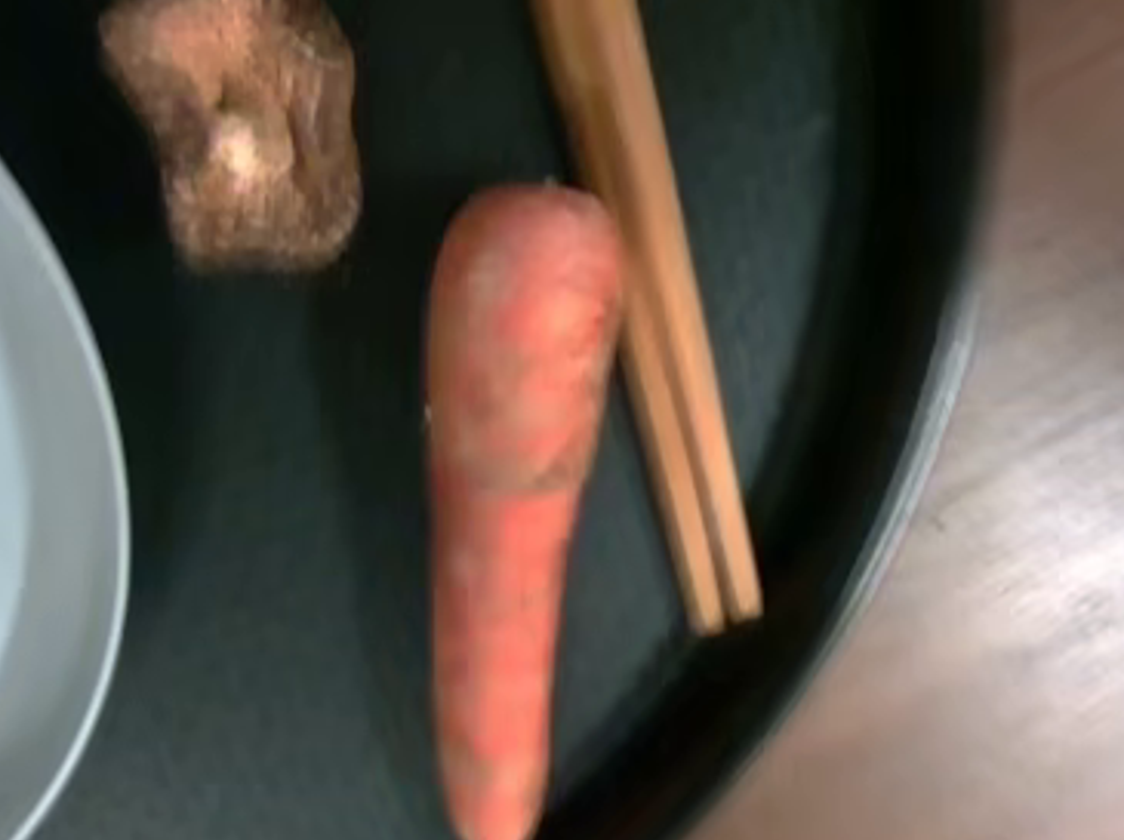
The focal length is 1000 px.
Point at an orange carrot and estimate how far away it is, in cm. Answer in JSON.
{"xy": [528, 263], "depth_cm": 15.3}
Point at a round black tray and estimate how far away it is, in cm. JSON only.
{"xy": [254, 776], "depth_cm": 19.7}
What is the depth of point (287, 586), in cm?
18.9
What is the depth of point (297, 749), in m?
0.197
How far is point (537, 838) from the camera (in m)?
0.209
